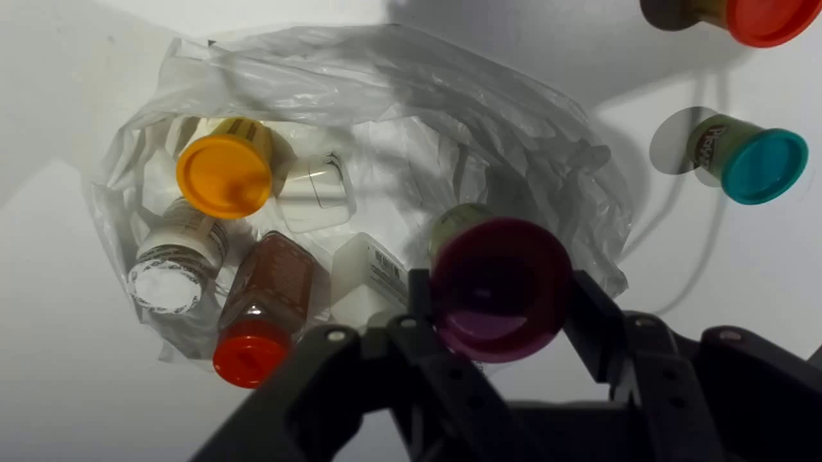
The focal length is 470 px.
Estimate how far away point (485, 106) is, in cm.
26.9
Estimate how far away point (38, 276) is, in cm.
35.4
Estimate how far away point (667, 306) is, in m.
0.44
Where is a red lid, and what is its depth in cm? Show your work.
Location: (252, 350)
Opposite edges: (223, 379), (273, 324)
Size in pixels = √((273 - 223)² + (379 - 324)²) = 74 px
Physical size ≈ 4.3 cm
Depth = focal length × physical size / size in pixels = 470 × 4.3 / 74 = 27.3 cm
